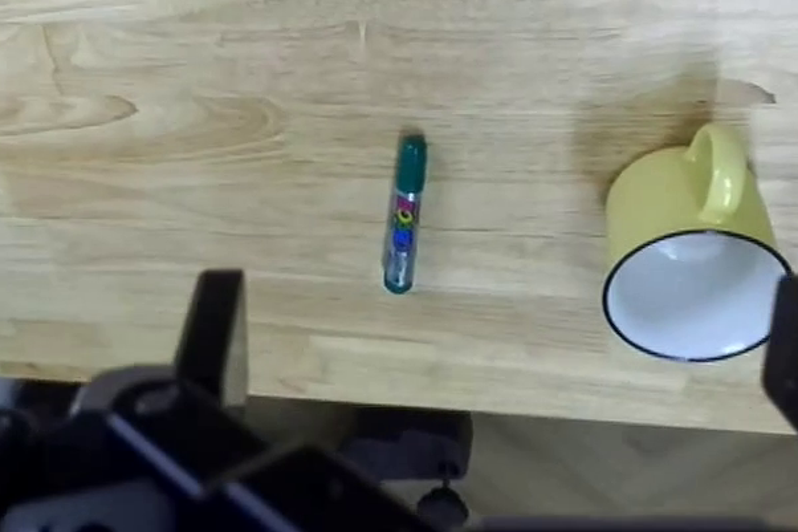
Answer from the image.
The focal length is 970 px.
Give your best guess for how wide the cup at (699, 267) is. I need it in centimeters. 9
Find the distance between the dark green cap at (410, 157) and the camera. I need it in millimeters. 579
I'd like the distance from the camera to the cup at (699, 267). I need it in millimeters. 579
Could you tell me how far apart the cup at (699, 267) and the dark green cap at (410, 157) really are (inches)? 7
